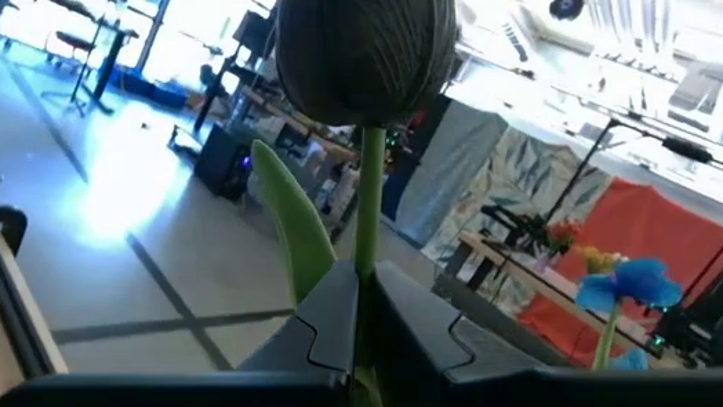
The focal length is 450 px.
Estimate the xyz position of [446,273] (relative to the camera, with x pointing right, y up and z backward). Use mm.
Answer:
(523, -440, -2852)

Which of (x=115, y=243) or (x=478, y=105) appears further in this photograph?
(x=478, y=105)

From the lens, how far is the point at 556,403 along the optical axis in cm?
3.7

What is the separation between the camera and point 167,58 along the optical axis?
4.714m

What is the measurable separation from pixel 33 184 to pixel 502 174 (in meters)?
4.304

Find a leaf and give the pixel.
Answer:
[301,237]

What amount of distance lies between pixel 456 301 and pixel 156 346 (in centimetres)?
173.7

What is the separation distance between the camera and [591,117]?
15.487 feet

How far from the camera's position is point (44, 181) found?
94.31 inches

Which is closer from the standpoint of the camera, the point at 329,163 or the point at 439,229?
the point at 329,163

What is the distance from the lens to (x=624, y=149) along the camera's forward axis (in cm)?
446.8

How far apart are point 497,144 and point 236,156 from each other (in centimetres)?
299.9

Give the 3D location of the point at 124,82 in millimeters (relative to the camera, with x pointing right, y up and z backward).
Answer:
(-2484, 1275, -4517)

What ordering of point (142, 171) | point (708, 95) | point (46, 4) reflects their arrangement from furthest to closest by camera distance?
point (708, 95) → point (46, 4) → point (142, 171)

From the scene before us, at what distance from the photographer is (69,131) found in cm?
317.4

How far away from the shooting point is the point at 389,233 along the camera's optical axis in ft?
17.299

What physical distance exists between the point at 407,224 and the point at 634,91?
105.34 inches

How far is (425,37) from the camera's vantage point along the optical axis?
9.1 centimetres
